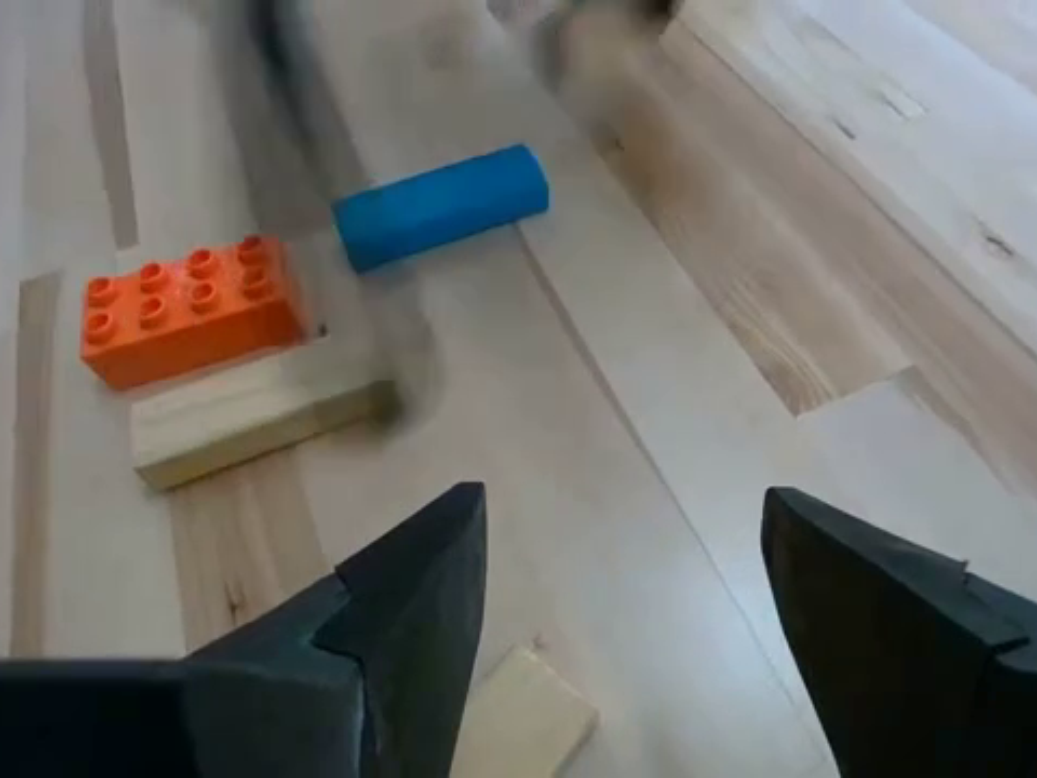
Where, right or left, would the orange brick located at column 201, row 310 be in a left-right mirrored copy of the picture? -> right
Suppose the orange brick located at column 201, row 310 gets bumped rightward in the photo. Does that move it toward the centre? -> yes
